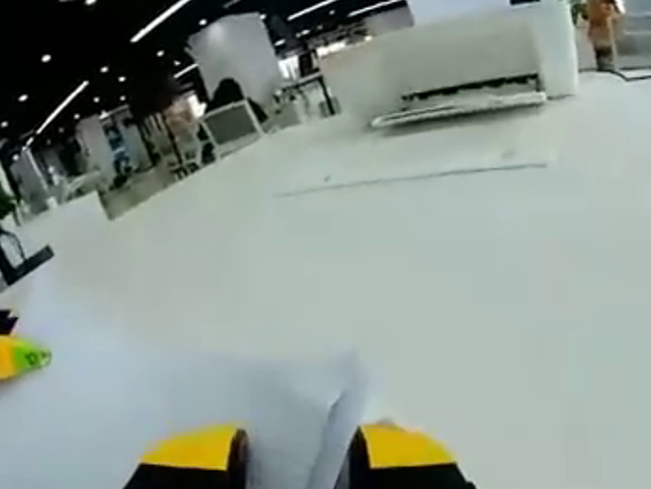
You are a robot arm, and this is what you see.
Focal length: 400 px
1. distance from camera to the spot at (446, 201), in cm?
28.6 centimeters
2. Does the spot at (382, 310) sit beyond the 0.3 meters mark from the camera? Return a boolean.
False
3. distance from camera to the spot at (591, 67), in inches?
88.9 inches
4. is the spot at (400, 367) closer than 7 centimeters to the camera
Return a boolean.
False
